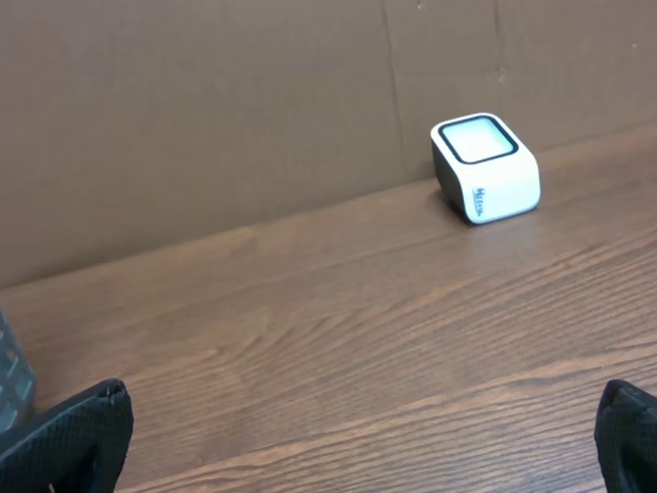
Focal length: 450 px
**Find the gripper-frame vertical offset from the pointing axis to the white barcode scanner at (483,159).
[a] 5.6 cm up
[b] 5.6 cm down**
[b]

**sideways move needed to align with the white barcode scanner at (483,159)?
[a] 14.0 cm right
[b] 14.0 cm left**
[a]

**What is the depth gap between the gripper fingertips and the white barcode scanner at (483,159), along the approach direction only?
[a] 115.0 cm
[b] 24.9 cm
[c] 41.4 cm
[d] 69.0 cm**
[c]

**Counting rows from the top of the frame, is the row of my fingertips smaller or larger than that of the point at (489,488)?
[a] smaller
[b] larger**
[a]

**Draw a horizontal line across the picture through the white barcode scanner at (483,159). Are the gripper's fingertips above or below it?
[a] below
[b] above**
[a]

